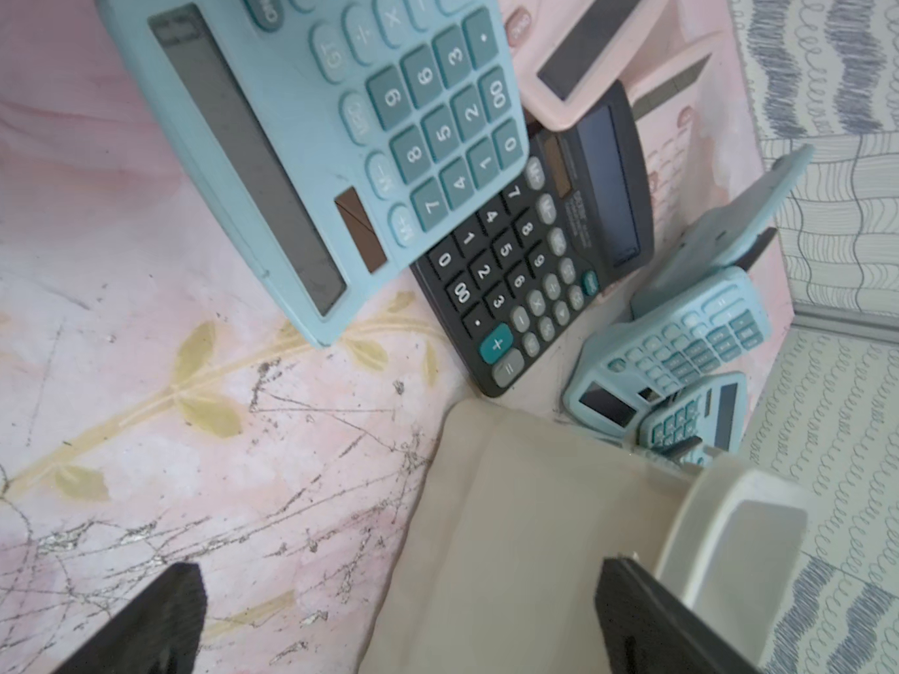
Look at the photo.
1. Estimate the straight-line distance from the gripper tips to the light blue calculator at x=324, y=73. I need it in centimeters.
The distance from the fingertips to the light blue calculator at x=324, y=73 is 15.1 centimetres.
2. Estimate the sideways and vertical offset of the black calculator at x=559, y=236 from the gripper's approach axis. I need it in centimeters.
To center the black calculator at x=559, y=236 on the tool axis, the gripper moves 9.3 centimetres right and 2.1 centimetres up.
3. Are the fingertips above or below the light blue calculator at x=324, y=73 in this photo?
The fingertips appear below the light blue calculator at x=324, y=73 in the photo.
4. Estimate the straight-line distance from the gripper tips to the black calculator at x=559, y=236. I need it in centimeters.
The distance from the fingertips to the black calculator at x=559, y=236 is 21.4 centimetres.
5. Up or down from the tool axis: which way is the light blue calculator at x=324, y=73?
In the end effector's frame, pointing straight at the light blue calculator at x=324, y=73 requires the gripper to move up.
